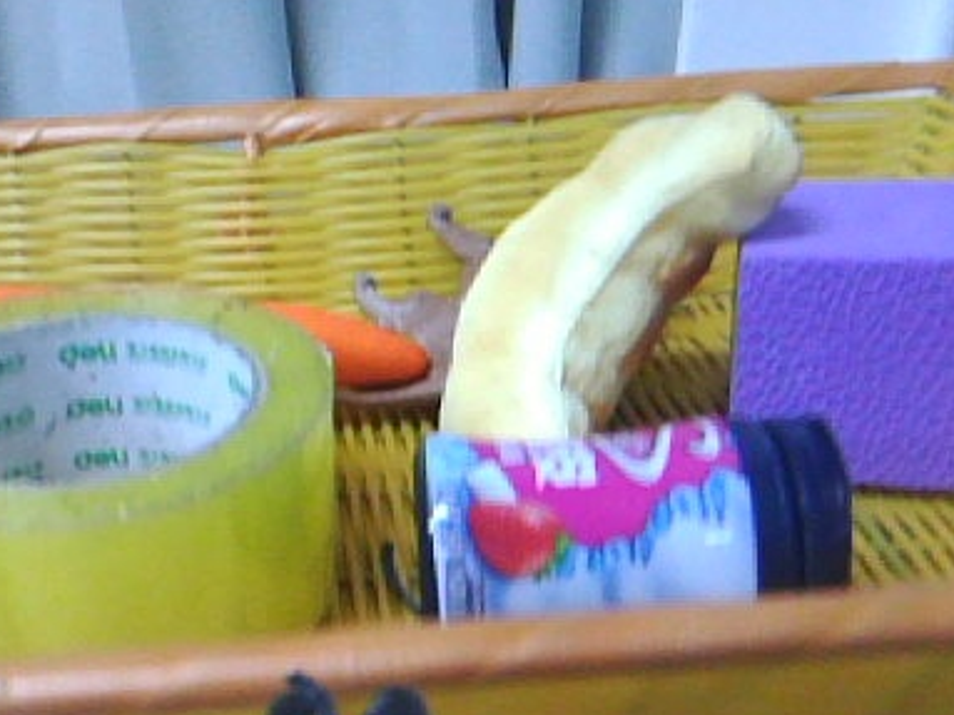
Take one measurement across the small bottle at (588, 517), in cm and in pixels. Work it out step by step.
Actual size ≈ 7.9 cm
Edge pixels: (420, 528), (850, 500)
Apparent size = √((850 − 420)² + (528 − 500)²) = 431 px
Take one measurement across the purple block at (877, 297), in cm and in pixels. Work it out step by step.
Actual size ≈ 8.2 cm
Edge pixels: (863, 485), (886, 180)
Apparent size = √((886 − 863)² + (485 − 180)²) = 306 px
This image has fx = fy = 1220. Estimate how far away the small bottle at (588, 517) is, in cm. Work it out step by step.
Distance = focal length × actual size / apparent size = 1220 × 7.9 / 431 = 22.4 cm
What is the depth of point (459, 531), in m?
0.229
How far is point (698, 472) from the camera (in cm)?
22.9
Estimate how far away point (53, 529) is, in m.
0.216
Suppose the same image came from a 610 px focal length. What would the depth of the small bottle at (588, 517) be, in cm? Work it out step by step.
Distance = focal length × actual size / apparent size = 610 × 7.9 / 431 = 11.2 cm
